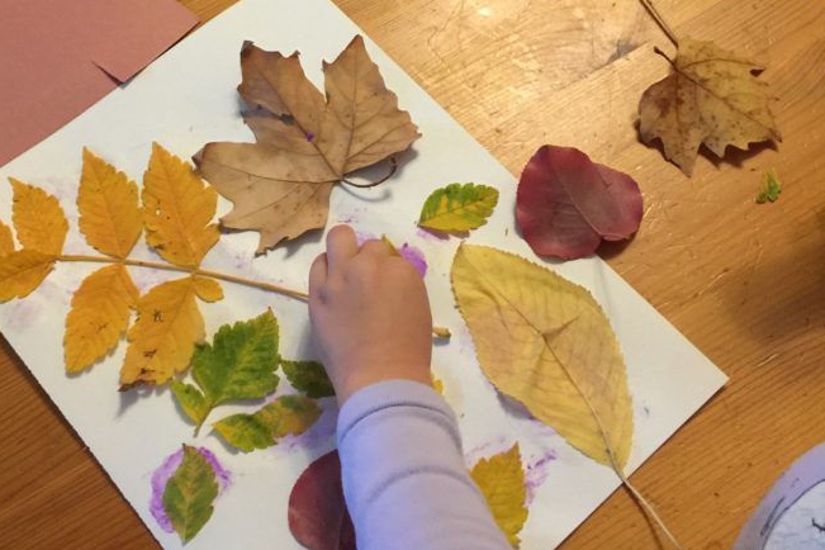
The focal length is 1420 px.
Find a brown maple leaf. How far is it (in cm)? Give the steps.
Position in the image: (302, 140)
Edges: (222, 219), (378, 69)
Span in the image = sqrt((378 - 222)^2 + (219 - 69)^2) = 216 px
Physical span ≈ 9.8 cm
Distance = focal length * physical span / span in the image = 1420 * 9.8 / 216 = 64.4 cm
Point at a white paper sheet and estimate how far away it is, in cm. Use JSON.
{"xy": [268, 480], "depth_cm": 59.4}
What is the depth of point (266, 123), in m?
0.649
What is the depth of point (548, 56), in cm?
66.2
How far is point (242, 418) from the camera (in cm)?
60.2
